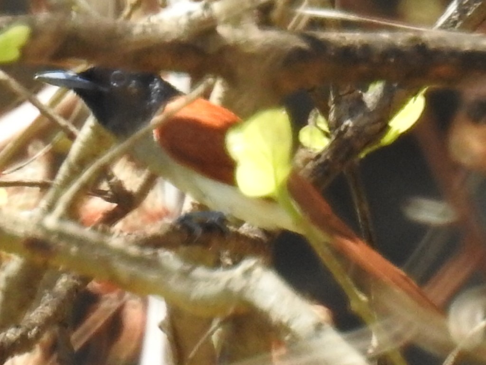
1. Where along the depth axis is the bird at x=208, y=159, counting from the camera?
38.7 cm
